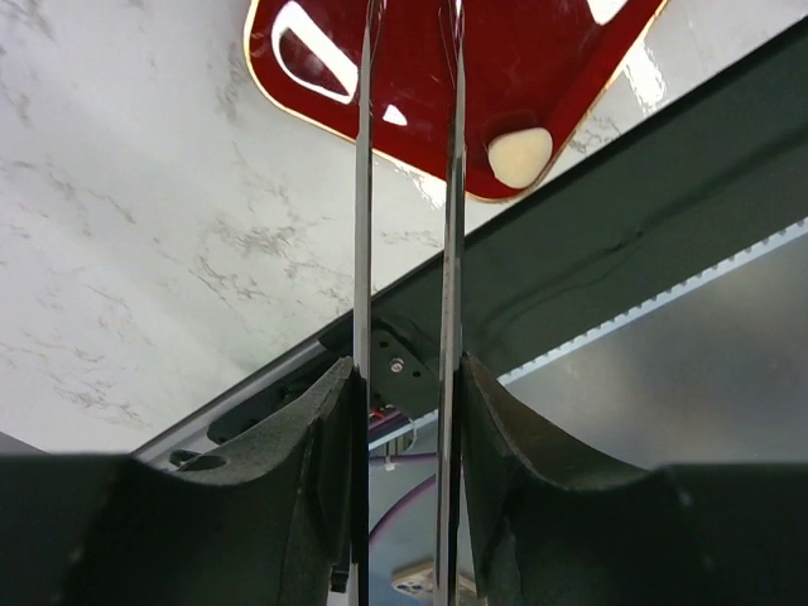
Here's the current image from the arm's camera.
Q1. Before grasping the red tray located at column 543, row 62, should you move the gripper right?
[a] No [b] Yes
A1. [b] Yes

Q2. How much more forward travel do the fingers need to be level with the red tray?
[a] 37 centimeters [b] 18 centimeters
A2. [b] 18 centimeters

